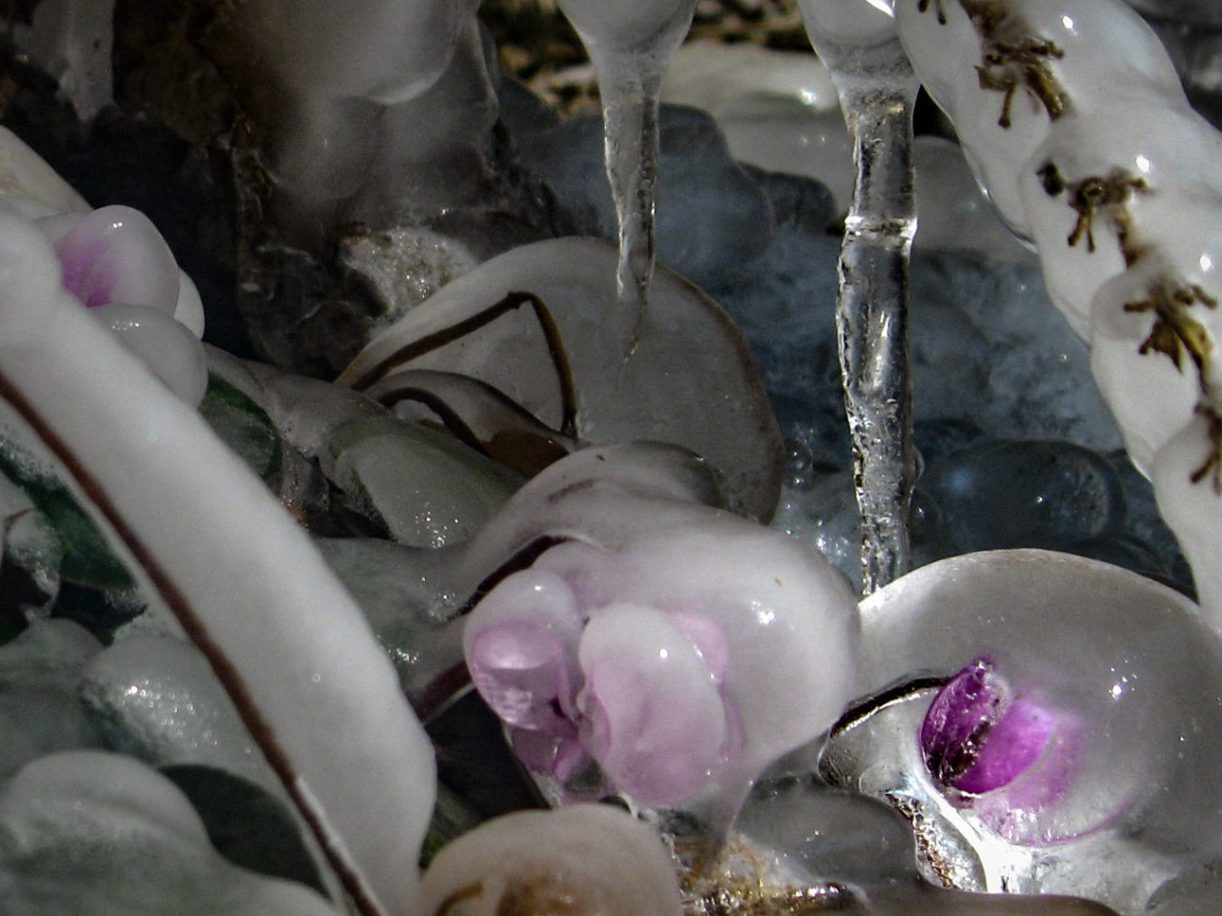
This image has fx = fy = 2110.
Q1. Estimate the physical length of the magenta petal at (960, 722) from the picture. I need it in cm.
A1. close to 1.4 centimeters

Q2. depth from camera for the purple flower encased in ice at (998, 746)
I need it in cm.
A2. Estimated at 22.0 centimeters.

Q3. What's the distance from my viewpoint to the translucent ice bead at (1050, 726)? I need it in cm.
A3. 21.8 centimeters, roughly.

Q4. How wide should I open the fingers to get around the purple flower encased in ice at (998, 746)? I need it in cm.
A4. Probably around 1.6 centimeters.

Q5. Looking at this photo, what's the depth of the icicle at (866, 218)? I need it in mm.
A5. It's 275 millimeters away.

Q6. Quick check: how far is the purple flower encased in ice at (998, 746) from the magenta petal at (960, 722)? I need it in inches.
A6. Best guess: 0.2 inches.

